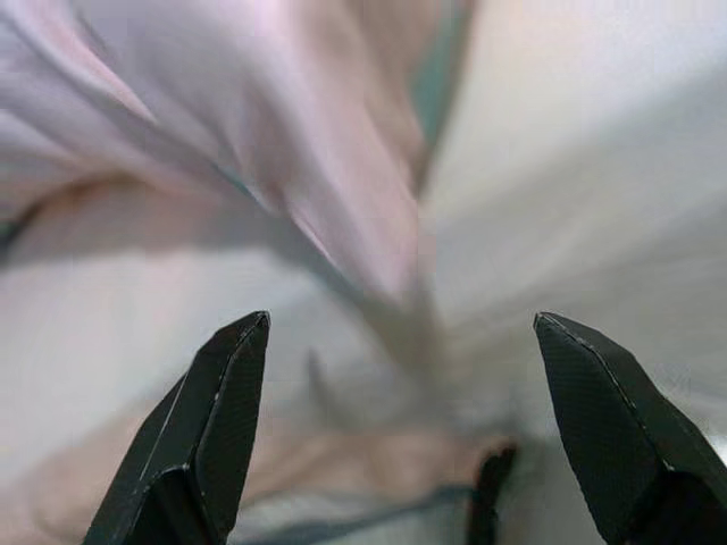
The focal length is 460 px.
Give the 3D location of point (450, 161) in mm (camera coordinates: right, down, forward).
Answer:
(25, -30, 132)

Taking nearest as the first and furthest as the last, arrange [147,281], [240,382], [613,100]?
1. [240,382]
2. [613,100]
3. [147,281]

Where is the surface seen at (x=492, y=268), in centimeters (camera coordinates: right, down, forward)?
(3.8, 0.1, 13.4)

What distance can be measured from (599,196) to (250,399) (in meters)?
0.101

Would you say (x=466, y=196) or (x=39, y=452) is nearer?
(x=466, y=196)

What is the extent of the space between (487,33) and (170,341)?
161 mm

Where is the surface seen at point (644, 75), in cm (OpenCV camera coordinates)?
(7.1, -4.8, 11.4)

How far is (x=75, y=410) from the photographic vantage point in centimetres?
20.4

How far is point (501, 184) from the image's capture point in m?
0.126

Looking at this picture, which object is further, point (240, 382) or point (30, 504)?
point (30, 504)

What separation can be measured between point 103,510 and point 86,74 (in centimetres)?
10.3

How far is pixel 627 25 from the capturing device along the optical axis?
12.2cm

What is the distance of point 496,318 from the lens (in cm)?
14.4

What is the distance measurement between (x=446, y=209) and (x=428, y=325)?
38 millimetres

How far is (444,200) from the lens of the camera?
129mm

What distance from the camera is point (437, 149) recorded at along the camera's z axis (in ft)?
0.445

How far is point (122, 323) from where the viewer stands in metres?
0.206

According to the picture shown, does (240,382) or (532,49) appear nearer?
(240,382)

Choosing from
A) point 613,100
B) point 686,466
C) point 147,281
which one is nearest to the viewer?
point 686,466

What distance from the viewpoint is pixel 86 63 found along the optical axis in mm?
114

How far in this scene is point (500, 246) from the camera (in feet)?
0.430

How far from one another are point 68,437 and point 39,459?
0.075 feet

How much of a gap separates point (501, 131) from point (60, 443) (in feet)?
0.732
